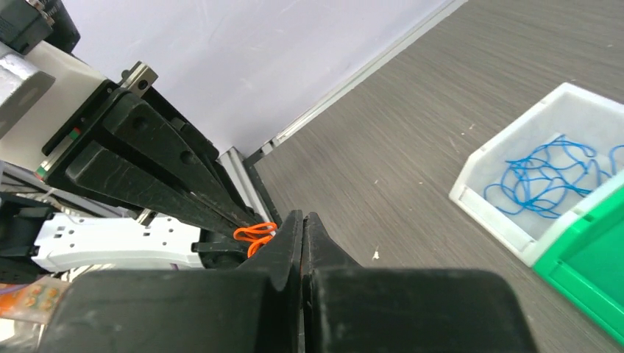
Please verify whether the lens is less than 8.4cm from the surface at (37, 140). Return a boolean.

False

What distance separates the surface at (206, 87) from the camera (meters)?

Around 0.623m.

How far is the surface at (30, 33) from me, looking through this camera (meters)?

Around 0.115m.

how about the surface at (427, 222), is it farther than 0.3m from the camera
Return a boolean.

True

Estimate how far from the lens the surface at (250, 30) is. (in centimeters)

Around 59.0cm.

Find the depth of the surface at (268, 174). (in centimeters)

Around 63.6cm.

